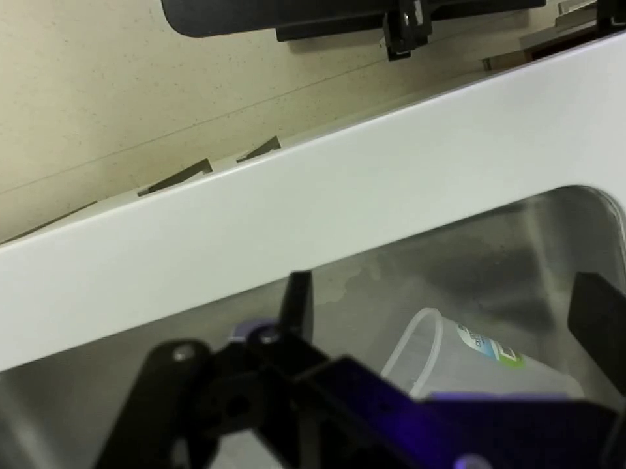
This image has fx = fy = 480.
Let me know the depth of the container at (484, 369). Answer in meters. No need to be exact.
That's 0.50 meters.

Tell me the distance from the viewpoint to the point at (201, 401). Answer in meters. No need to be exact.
Around 0.10 meters.

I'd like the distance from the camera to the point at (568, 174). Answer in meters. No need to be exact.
The camera is 0.38 meters from the point at (568, 174).

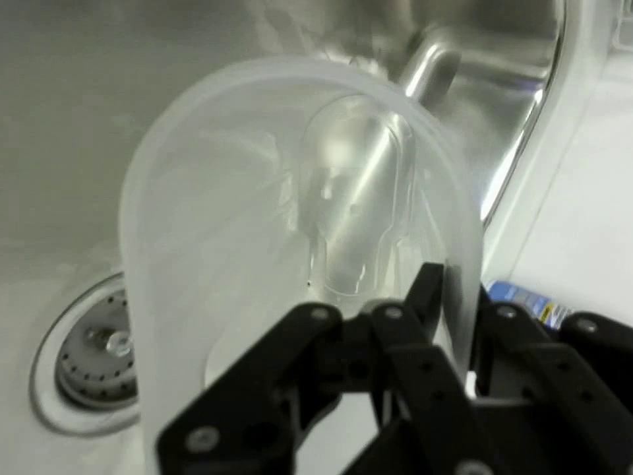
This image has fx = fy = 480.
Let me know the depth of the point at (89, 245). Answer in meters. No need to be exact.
That's 0.27 meters.

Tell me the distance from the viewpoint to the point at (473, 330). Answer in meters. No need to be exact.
Around 0.13 meters.

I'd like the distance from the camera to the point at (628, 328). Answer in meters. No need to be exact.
The camera is 0.11 meters from the point at (628, 328).

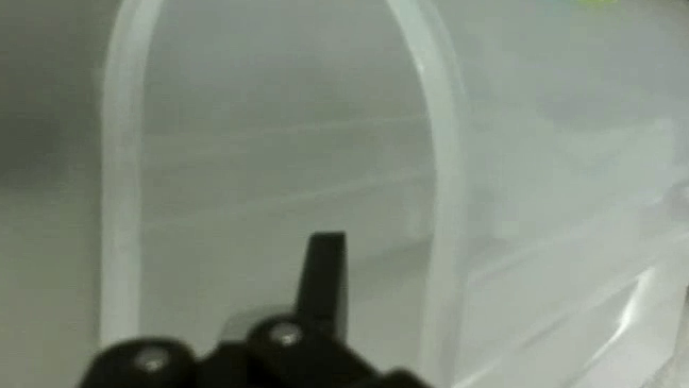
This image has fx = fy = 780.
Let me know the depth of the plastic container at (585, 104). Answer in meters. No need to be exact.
That's 0.17 meters.

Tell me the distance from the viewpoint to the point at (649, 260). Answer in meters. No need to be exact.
Around 0.22 meters.

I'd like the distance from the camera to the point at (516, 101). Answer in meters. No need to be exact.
The camera is 0.15 meters from the point at (516, 101).

